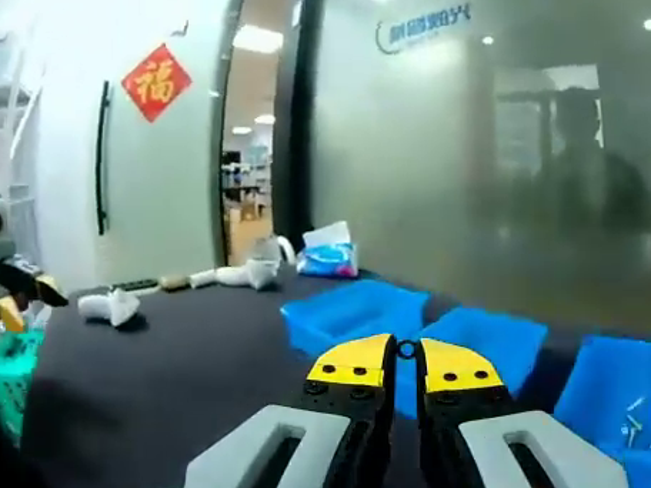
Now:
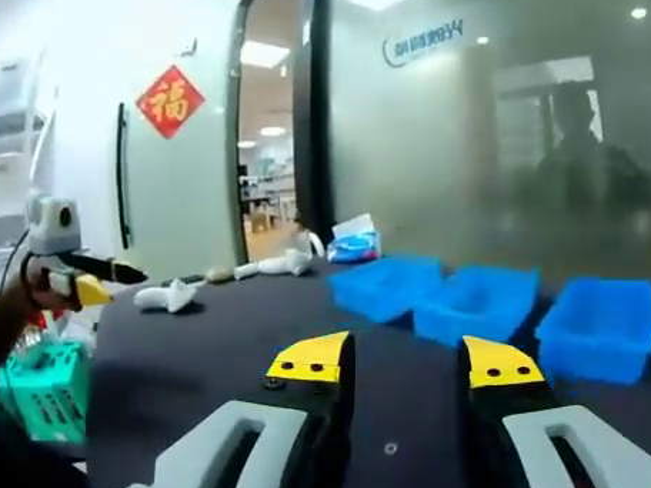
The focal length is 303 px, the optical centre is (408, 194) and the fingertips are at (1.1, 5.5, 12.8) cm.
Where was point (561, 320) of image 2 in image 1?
[577, 392]
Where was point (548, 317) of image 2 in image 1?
[566, 391]
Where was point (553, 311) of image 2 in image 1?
[570, 383]
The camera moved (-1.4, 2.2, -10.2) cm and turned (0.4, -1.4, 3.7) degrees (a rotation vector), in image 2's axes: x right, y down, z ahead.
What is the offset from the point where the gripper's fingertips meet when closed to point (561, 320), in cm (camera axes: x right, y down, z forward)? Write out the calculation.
Same point in image 1: (577, 392)
Lens distortion: too large to triangulate
Depth by eye ≈ 28.7 cm
Right of the camera ≈ 17.1 cm
Down from the camera ≈ 14.1 cm
From the fingertips = (right, down, depth) − fingertips = (17.1, 14.1, 28.7) − (1.1, 5.5, 12.8) = (16.0, 8.6, 15.9) cm
Would closing now pinch that exact spot? no
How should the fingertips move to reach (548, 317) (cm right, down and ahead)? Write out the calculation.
Same point in image 1: (566, 391)
Lens distortion: too large to triangulate
Depth by eye ≈ 27.4 cm
Right of the camera ≈ 14.6 cm
Down from the camera ≈ 12.9 cm
From the fingertips = (right, down, depth) − fingertips = (14.6, 12.9, 27.4) − (1.1, 5.5, 12.8) = (13.5, 7.4, 14.6) cm
Would closing now pinch that exact spot? no
